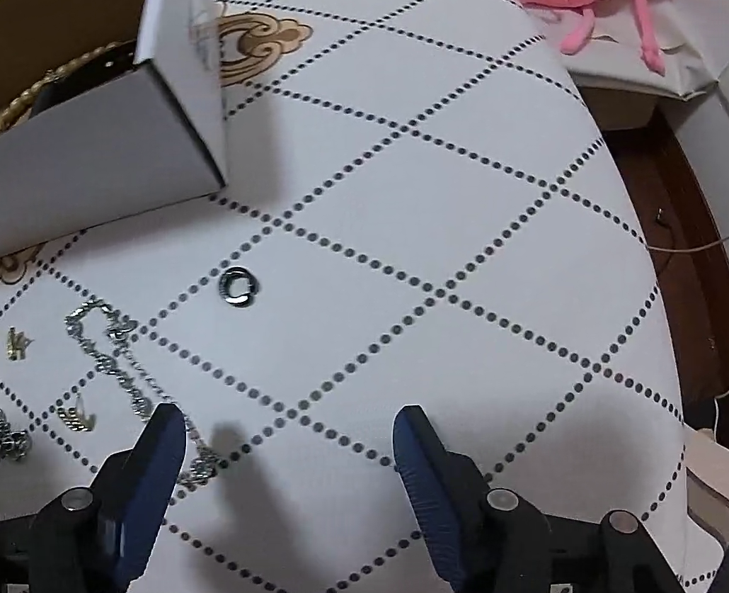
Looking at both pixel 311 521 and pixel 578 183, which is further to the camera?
pixel 578 183

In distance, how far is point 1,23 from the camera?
0.132 metres

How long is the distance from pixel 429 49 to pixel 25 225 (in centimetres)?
19.3

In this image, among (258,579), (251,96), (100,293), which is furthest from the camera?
(251,96)

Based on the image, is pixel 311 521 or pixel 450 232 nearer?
pixel 311 521

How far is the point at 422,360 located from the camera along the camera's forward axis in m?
0.140

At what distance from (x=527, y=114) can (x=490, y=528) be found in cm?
15.8

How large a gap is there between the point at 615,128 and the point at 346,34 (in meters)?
0.597

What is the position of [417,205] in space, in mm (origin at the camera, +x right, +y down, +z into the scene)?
(20, -32, 154)

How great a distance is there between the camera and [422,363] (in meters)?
0.139

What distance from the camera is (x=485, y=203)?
15.4cm

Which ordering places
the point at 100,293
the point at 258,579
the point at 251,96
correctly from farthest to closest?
1. the point at 251,96
2. the point at 100,293
3. the point at 258,579

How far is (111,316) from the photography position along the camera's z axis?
0.145 metres

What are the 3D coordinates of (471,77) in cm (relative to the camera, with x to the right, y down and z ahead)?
(5.0, -9.4, 17.1)

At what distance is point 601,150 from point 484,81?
0.058 metres

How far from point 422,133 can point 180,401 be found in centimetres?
13.4

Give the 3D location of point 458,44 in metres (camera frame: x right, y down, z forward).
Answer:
(0.049, -0.116, 0.177)

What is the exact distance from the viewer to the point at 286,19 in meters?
0.185

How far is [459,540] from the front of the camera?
67 millimetres

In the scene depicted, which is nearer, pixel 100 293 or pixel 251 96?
pixel 100 293

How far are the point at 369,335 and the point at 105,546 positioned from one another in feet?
0.332

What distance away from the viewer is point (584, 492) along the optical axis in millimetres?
126

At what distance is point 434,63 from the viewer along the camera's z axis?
0.174 m
